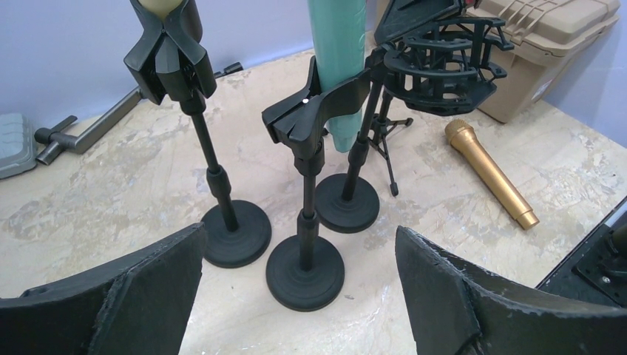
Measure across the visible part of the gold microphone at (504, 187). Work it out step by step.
Actual size ≈ 22.8 cm
Endpoints: (450, 123), (535, 224)
Size in the image = sqrt((535 - 450)^2 + (224 - 123)^2) = 132 px
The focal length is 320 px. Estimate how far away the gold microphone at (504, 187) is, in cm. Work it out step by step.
Depth = focal length * actual size / size in the image = 320 * 22.8 / 132 = 55.3 cm
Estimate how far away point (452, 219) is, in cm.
51.7
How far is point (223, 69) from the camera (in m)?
0.749
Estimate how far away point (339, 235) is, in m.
0.487
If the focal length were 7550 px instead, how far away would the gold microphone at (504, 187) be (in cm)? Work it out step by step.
Depth = focal length * actual size / size in the image = 7550 * 22.8 / 132 = 1304.1 cm
